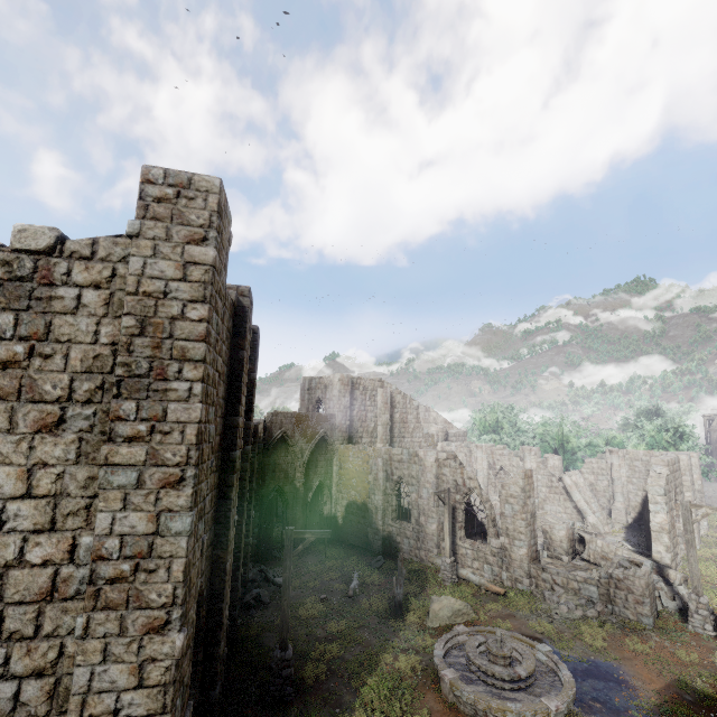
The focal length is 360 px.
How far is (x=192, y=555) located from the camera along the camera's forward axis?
5.74 m

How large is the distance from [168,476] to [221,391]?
14.0ft

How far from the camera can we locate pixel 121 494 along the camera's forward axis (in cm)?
536

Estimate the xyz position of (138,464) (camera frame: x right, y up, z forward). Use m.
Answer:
(-3.34, -1.61, 5.44)

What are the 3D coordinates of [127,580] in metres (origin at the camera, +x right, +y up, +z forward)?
(-3.35, -3.22, 5.20)

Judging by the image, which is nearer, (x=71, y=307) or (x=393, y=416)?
(x=71, y=307)

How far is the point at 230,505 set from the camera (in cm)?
1013

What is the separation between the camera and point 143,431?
5.55 metres

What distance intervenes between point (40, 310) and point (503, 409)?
51.8 m

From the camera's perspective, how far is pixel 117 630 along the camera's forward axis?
5.06 meters

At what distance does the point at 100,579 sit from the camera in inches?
202

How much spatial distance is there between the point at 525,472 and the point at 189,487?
702 inches

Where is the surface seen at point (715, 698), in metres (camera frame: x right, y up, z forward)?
(10.35, -9.86, 10.40)

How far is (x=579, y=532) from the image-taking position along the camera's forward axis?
2134 cm

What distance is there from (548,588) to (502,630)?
17.9ft

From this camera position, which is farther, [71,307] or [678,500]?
[678,500]

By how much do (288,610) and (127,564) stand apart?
803 centimetres

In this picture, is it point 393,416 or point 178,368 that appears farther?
point 393,416

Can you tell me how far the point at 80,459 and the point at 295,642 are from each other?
1249cm

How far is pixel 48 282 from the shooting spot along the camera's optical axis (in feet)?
19.2

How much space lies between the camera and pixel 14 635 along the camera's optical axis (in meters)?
5.05

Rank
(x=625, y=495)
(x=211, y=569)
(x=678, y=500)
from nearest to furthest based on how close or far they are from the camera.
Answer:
(x=211, y=569), (x=678, y=500), (x=625, y=495)

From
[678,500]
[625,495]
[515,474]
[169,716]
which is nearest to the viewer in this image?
[169,716]
